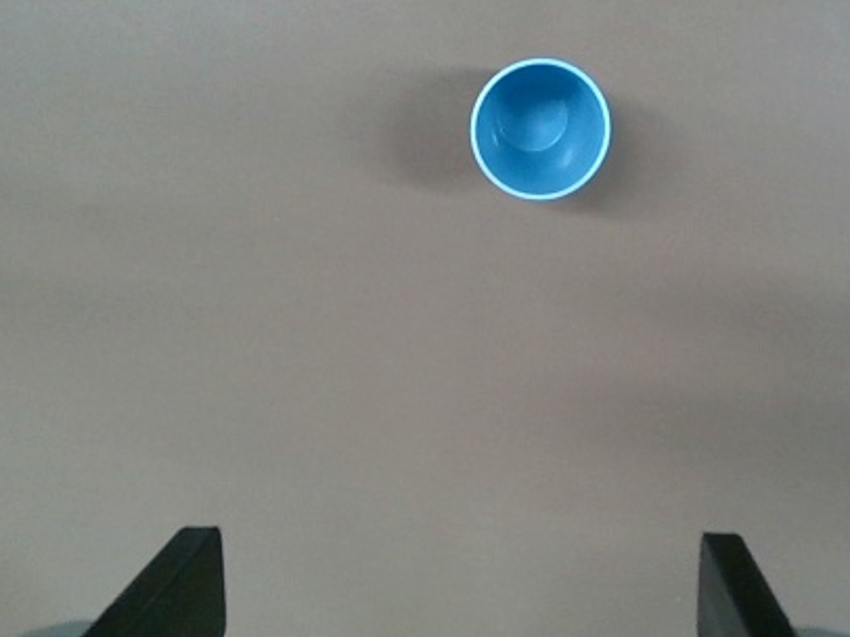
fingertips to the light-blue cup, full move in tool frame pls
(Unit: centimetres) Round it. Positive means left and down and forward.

-3, -11, +41

